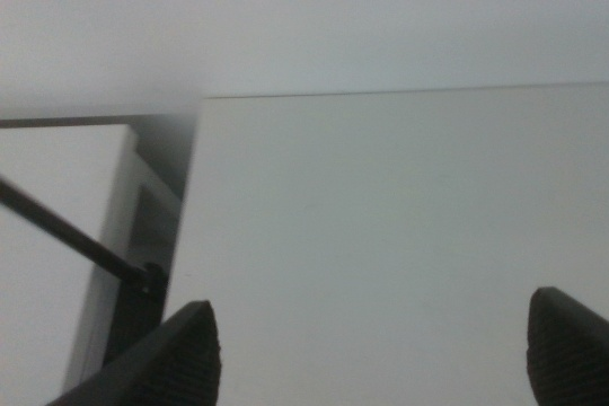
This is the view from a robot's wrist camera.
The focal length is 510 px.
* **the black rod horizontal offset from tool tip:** Left by 27 centimeters
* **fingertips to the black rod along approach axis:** 28 centimeters
